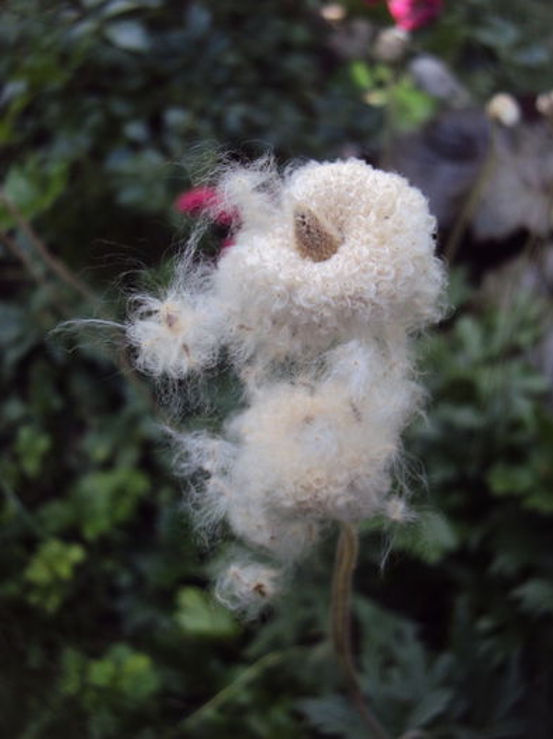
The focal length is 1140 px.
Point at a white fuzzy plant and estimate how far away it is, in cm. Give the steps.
Location: (300, 358)
Edges: (253, 611), (334, 163)
Span in pixels = √((334 - 253)² + (611 - 163)²) = 455 px
Real span ≈ 4.3 cm
Depth = focal length × real span / span in pixels = 1140 × 4.3 / 455 = 10.8 cm
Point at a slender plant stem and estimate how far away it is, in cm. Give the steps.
Location: (470, 201)
Edges: (448, 262), (493, 124)
Span in pixels = √((493 - 448)² + (262 - 124)²) = 145 px
Real span ≈ 2.6 cm
Depth = focal length × real span / span in pixels = 1140 × 2.6 / 145 = 20.4 cm
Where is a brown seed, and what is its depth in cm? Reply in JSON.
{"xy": [313, 235], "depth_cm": 10.3}
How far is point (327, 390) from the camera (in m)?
0.110
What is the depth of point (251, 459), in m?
0.111
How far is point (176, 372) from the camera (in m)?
0.108
